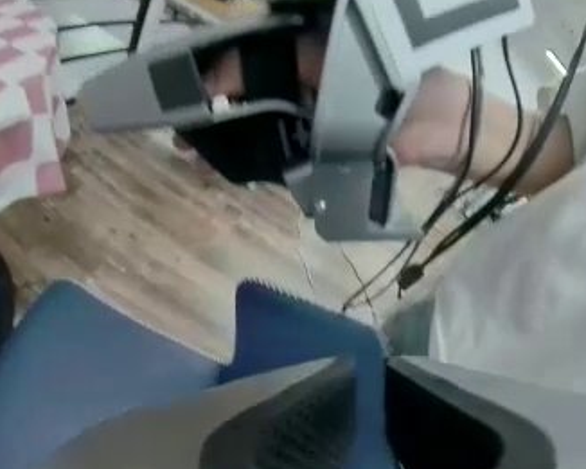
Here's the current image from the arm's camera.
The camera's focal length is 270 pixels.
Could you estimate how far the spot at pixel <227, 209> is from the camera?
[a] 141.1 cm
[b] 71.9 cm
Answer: a
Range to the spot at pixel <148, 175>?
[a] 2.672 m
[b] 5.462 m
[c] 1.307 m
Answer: c
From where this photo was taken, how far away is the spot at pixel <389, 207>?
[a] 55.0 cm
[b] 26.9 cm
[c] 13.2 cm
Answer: c
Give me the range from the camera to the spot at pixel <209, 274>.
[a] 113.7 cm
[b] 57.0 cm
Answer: a
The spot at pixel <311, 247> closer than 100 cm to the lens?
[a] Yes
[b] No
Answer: b
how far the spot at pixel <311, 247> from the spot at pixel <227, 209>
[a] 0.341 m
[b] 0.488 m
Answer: b
